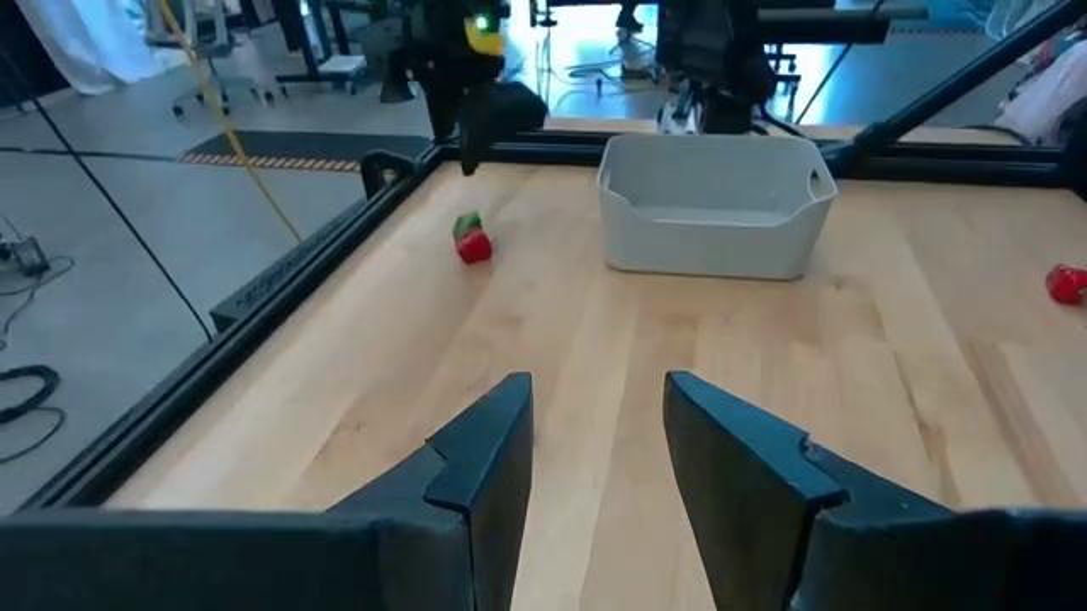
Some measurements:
To pick up the light grey rectangular basket, how wide is it across?

182 mm

Tell me the distance from the camera to the light grey rectangular basket.

559 mm

Camera distance of the red pepper near 473,245?

522 mm

